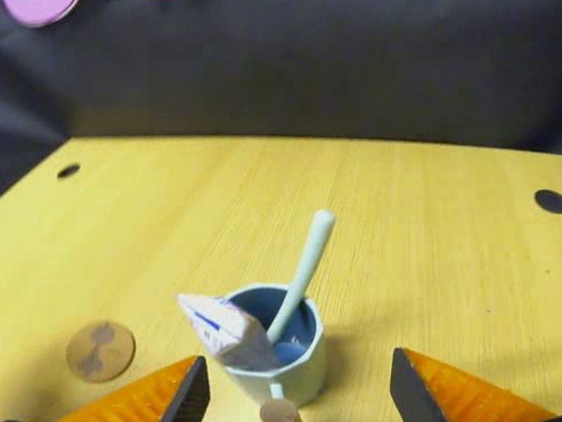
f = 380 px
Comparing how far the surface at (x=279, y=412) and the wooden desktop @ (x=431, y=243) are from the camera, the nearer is the surface at (x=279, y=412).
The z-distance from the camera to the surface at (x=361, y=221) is 43 cm.
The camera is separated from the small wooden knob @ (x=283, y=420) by 17 cm.
